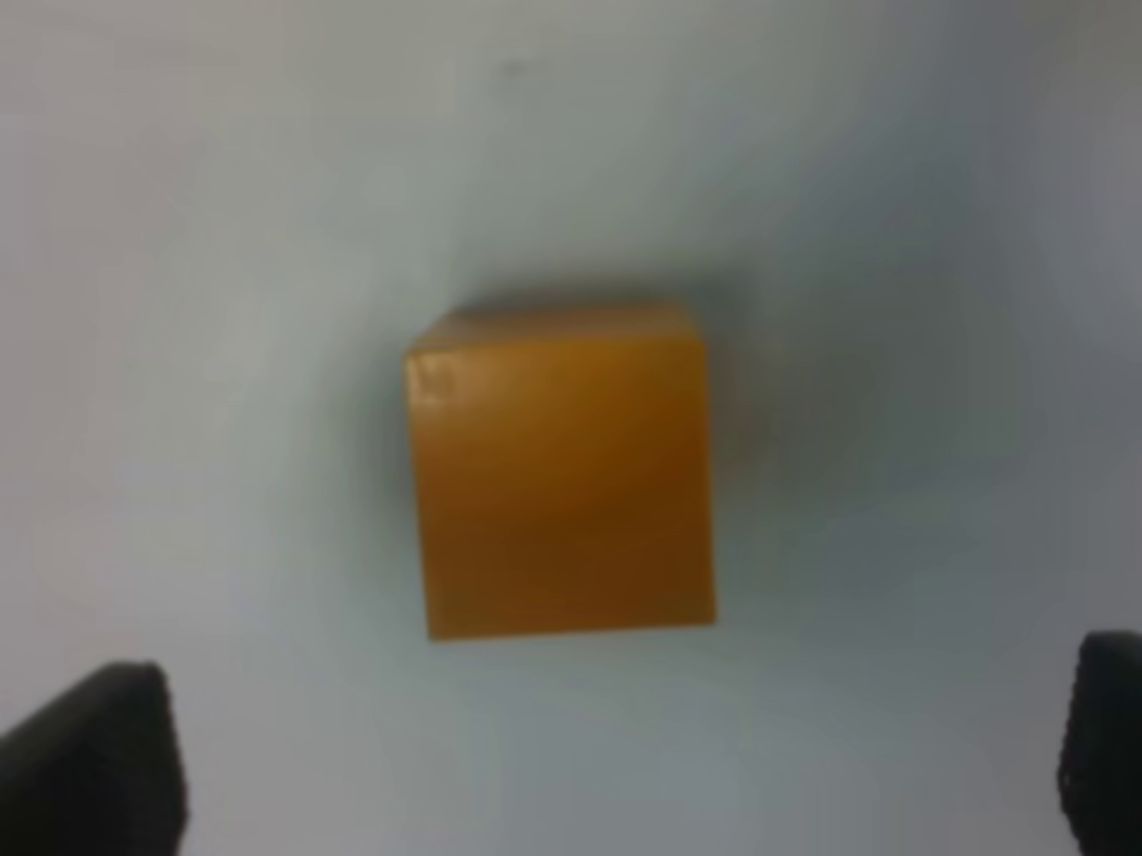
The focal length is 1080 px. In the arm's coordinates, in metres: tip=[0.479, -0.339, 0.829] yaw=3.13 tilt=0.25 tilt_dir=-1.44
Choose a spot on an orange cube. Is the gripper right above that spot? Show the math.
Orange cube: pixel (562, 471)
Going straight down, the gripper lands at: (594, 624)
Error right in the image ~ -0.004 m
Error up in the image ~ 0.021 m
Image right, in the arm's axes = (cos(yaw), sin(yaw)) = (cos(3.13), sin(3.13)) = (-1.000, 0.012)
Image up, in the arm's axes = (-sin(yaw), cos(yaw)) = (-0.012, -1.000)
Move = error right * image right + error up * image up = -0.004 * (-1.000, 0.012) + 0.021 * (-0.012, -1.000) = (0.004, -0.021) m
Target = tip + move = (0.479, -0.339) + (0.004, -0.021) = (0.483, -0.360) m
Length of the move = sqrt(0.004**2 + (-0.021)**2) = 0.021 m
Lined up (within 0.02 m)? 0.021 >= 0.02, so no
